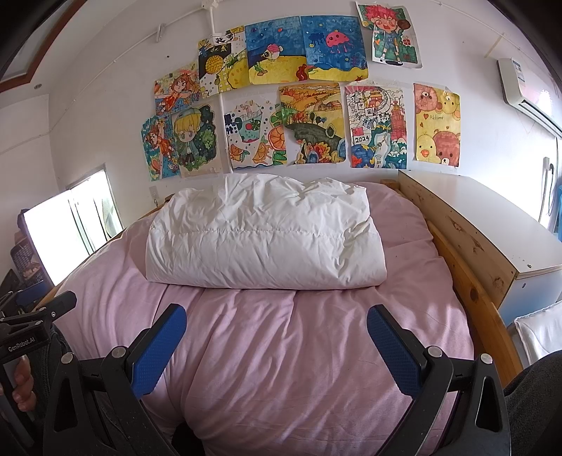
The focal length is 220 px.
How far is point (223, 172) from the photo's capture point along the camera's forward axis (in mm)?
997

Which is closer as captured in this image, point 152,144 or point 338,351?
point 338,351

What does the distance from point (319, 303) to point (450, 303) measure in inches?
9.44

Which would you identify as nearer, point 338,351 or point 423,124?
point 338,351

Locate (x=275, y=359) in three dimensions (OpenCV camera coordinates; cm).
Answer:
(-0.3, 16.8, 28.1)

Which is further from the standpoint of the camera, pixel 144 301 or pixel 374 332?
pixel 144 301

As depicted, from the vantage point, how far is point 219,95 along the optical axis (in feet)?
2.639

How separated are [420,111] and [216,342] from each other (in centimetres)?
111.0

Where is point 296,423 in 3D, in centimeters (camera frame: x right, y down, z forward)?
(2.3, 21.2, 18.8)

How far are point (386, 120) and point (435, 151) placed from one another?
28.7 centimetres

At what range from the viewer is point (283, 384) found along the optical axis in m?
0.240

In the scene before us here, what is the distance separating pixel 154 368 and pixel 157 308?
39.4 cm

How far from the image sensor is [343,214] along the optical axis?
438mm

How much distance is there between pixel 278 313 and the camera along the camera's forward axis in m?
0.354

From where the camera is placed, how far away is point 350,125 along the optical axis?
78.7 cm

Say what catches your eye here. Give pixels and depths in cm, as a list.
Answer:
- pink cover [299,351]: 28.6 cm
- white puffy quilted garment [263,239]: 38.9 cm

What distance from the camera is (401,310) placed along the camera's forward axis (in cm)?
29.1

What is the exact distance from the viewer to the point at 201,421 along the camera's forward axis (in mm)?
219
